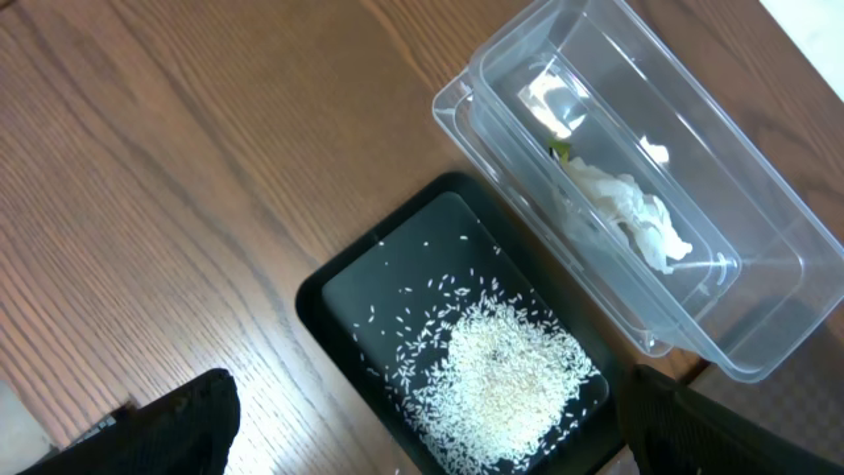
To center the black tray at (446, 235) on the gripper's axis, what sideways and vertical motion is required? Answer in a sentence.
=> Move the gripper 1.9 centimeters to the right and 10.2 centimeters down.
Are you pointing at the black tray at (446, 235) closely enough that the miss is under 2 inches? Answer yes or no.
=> No.
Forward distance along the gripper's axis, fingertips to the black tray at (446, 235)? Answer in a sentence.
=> Measured along the approach axis, the fingertips are short of the black tray at (446, 235) by 29.0 centimeters.
